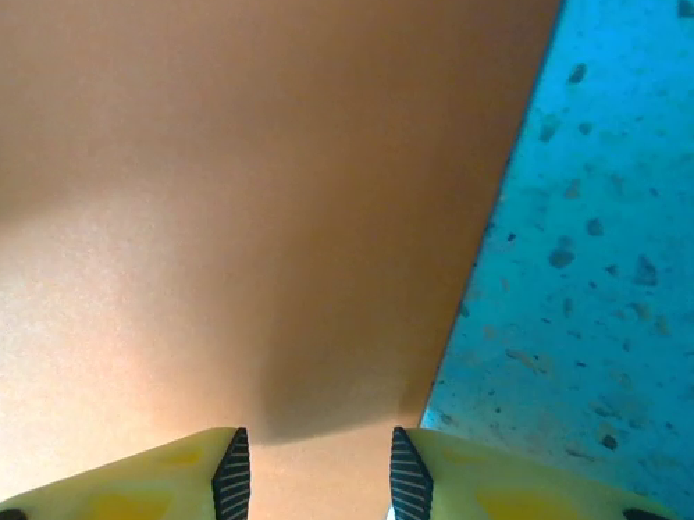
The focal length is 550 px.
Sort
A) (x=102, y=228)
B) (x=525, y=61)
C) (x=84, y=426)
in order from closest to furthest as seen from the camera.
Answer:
(x=525, y=61), (x=102, y=228), (x=84, y=426)

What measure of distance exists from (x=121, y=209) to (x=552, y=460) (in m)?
0.077

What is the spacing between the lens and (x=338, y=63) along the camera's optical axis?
68 millimetres

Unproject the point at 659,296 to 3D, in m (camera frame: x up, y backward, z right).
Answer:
(-0.004, -0.068, 0.038)

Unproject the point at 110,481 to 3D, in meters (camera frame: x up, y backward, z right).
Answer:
(-0.029, -0.069, -0.031)

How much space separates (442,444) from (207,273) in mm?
45

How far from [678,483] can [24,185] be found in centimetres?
10.5

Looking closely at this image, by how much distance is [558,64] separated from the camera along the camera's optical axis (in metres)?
0.066

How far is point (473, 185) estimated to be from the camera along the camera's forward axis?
2.93 inches

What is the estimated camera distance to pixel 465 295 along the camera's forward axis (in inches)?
3.32

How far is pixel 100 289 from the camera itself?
0.092 metres

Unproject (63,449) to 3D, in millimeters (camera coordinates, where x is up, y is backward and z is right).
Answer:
(-42, -115, -62)

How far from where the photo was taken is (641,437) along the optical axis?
75 millimetres

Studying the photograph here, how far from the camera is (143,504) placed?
0.066m

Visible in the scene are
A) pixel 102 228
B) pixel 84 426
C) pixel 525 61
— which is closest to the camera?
pixel 525 61

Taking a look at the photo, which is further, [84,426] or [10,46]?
[84,426]

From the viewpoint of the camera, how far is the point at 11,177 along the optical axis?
84 millimetres

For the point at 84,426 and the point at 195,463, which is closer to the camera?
the point at 195,463

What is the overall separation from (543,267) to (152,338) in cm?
6.6

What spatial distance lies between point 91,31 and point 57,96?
0.012 metres

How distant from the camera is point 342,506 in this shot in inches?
4.32

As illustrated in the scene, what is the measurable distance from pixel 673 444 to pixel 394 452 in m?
0.040

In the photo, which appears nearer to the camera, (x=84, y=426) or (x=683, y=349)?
(x=683, y=349)
